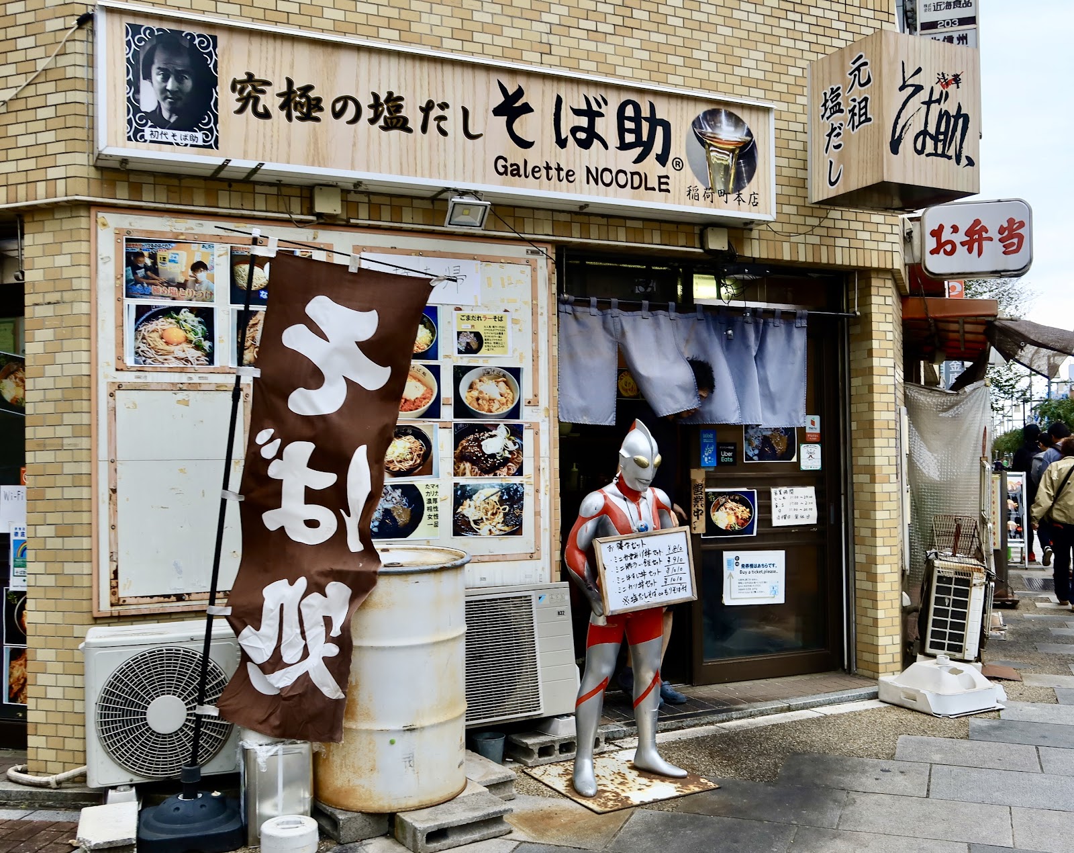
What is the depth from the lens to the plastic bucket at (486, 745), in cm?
634.4
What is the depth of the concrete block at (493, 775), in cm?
570.7
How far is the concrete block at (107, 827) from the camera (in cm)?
491.0
